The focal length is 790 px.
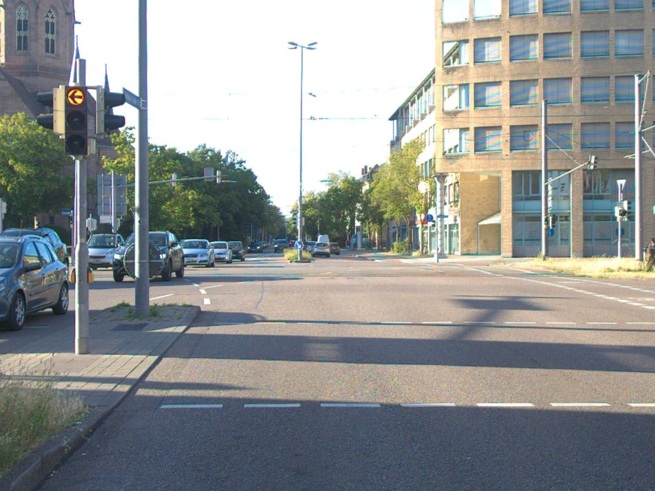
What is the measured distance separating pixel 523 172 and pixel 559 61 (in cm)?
889

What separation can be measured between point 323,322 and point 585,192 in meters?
55.7

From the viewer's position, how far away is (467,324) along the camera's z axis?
1295 cm

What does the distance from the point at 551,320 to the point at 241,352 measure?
609 centimetres

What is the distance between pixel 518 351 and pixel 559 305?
6335 mm

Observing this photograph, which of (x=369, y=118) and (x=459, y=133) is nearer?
(x=369, y=118)

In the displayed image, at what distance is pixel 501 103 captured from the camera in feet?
214

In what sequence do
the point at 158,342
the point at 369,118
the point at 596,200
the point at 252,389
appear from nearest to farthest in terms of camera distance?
the point at 252,389
the point at 158,342
the point at 369,118
the point at 596,200

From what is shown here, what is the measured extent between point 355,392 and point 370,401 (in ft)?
1.31

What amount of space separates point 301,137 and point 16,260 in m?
42.7

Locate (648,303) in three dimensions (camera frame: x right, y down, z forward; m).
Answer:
(6.76, 1.15, 16.80)

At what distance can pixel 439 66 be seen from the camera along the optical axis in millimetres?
67007

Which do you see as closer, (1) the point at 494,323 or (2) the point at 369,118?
(1) the point at 494,323

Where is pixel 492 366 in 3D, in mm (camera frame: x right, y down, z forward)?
(1875, 1314, 9051)

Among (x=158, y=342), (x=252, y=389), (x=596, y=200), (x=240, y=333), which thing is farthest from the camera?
(x=596, y=200)

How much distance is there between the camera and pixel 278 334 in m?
11.8

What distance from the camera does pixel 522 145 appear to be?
65.0m

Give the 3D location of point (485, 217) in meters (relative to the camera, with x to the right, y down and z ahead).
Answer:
(15.28, -2.53, 76.75)

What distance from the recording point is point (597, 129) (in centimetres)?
6377

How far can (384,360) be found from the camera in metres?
9.57

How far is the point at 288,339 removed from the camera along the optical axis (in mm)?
11134

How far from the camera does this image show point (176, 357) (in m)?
9.64

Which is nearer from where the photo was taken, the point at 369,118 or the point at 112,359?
the point at 112,359
